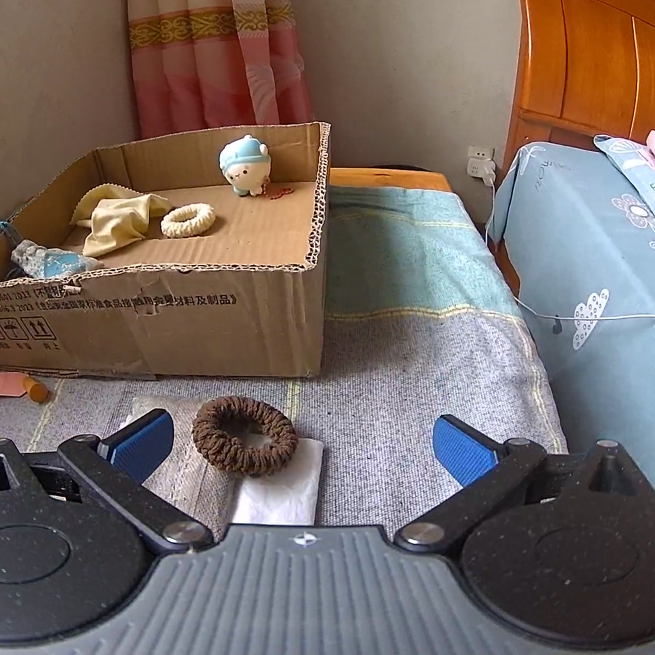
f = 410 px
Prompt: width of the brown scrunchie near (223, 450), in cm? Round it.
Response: Somewhere near 5 centimetres.

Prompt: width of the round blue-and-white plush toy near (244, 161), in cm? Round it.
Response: Somewhere near 4 centimetres.

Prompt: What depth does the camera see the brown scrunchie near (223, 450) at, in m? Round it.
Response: 0.17 metres, roughly.

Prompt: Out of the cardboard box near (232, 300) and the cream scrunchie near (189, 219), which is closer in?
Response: The closer one is the cardboard box.

